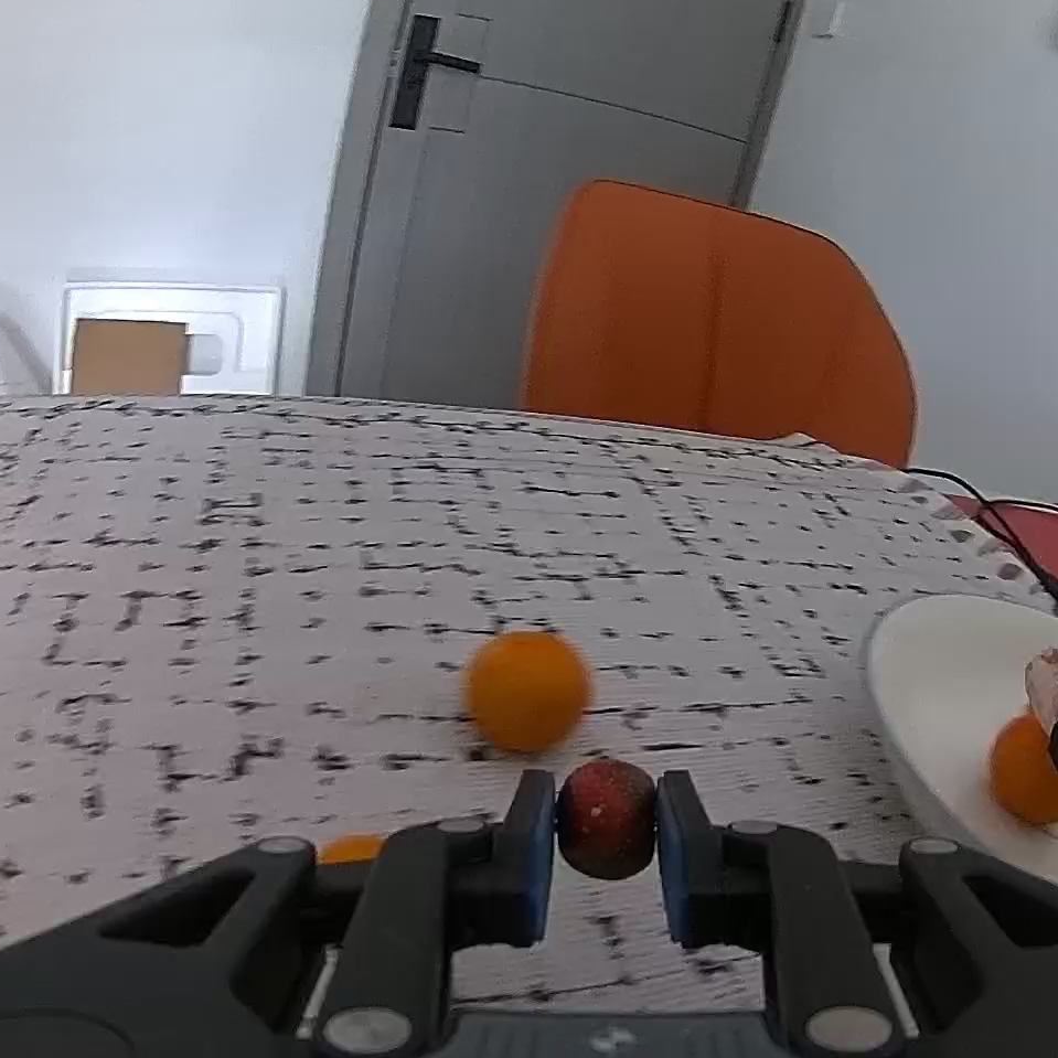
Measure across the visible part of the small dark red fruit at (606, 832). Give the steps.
True span ~ 2.1 cm
Opposite edges: (606, 757), (606, 880)
Span in pixels = 880 - 757 = 123 px
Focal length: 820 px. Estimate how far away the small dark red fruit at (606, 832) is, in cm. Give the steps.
Depth = focal length * true span / span in pixels = 820 * 2.1 / 123 = 14.0 cm
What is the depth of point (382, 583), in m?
0.299
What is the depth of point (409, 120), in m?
1.349
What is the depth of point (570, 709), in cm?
24.2
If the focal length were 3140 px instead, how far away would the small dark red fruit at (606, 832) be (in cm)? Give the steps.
Depth = focal length * true span / span in pixels = 3140 * 2.1 / 123 = 53.6 cm
